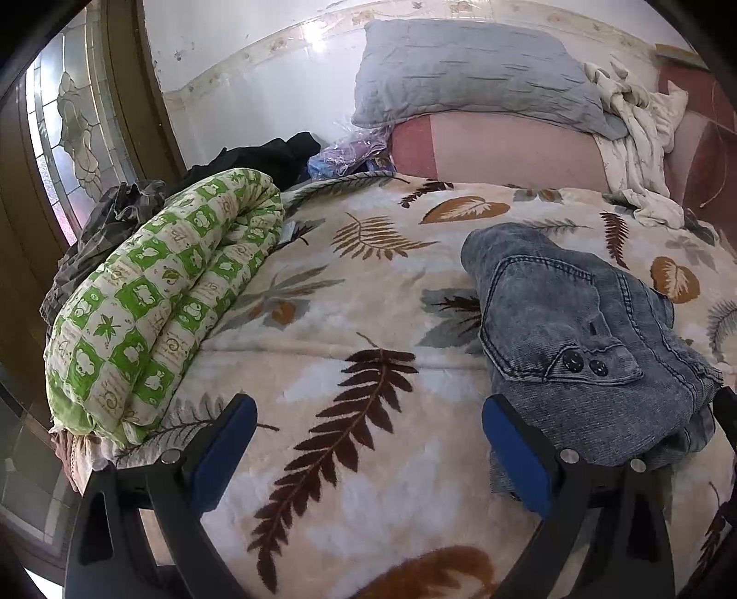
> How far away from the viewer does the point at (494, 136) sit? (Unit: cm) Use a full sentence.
Along the camera's viewing axis, the point at (494, 136) is 47.1 centimeters out.
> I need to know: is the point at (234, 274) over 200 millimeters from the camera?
Yes.
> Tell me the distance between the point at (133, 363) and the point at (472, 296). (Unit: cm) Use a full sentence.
The distance of the point at (133, 363) from the point at (472, 296) is about 34.6 centimeters.
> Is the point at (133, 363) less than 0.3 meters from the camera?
Yes.
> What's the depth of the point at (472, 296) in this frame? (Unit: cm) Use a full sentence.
The camera is separated from the point at (472, 296) by 28.4 centimeters.
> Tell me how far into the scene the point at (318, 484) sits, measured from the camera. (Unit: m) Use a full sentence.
The range from the camera to the point at (318, 484) is 0.164 meters.
